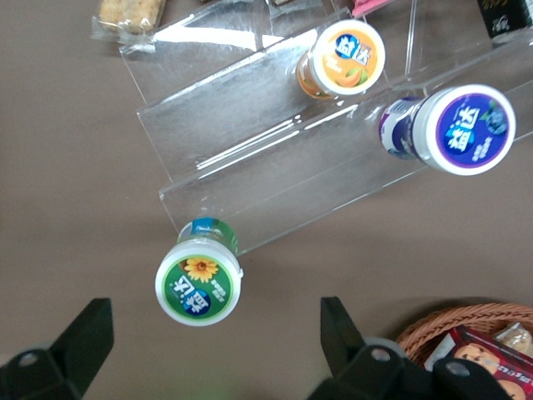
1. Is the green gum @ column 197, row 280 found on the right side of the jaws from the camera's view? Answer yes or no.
No
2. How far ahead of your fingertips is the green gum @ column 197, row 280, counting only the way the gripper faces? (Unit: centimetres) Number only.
6.6
